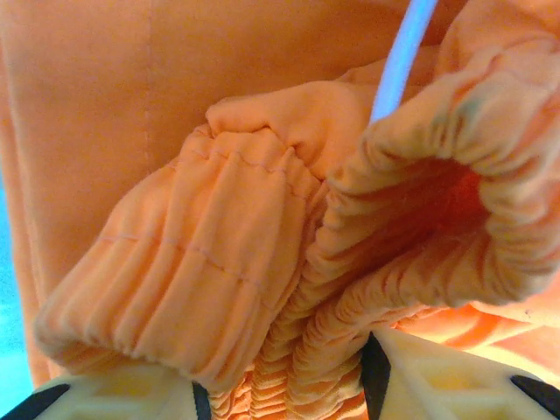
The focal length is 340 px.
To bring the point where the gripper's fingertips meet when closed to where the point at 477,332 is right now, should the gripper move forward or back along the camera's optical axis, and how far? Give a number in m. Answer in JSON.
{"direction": "forward", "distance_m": 0.029}

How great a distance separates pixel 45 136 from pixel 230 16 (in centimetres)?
5.8

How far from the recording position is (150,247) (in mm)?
69

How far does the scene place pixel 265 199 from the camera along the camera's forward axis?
0.07 meters

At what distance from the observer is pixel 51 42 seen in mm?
82

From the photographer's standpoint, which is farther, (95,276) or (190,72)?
(190,72)

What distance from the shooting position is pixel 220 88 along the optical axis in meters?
0.10

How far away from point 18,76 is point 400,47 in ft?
0.29

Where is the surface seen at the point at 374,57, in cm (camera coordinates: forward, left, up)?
(10.2, -2.8, 4.6)

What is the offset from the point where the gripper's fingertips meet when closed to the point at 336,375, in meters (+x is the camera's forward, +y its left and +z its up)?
(-0.005, -0.012, -0.006)

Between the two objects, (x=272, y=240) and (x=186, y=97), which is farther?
(x=186, y=97)

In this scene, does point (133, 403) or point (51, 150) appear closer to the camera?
point (133, 403)

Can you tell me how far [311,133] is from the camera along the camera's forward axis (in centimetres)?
8.2

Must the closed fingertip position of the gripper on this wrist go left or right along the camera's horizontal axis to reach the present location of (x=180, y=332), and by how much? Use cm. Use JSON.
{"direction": "left", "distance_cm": 2.1}

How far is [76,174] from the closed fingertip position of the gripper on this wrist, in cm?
7.5

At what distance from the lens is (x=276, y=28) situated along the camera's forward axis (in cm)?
9.3

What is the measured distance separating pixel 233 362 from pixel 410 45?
76 millimetres

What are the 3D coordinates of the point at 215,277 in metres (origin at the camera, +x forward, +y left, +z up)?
(0.069, 0.013, -0.014)

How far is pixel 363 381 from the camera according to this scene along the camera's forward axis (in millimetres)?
88

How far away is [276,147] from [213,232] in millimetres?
25

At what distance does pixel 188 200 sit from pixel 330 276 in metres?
0.03

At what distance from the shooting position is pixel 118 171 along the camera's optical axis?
96mm

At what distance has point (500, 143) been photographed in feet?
0.15

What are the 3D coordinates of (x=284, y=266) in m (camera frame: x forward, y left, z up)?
(0.075, -0.001, -0.012)
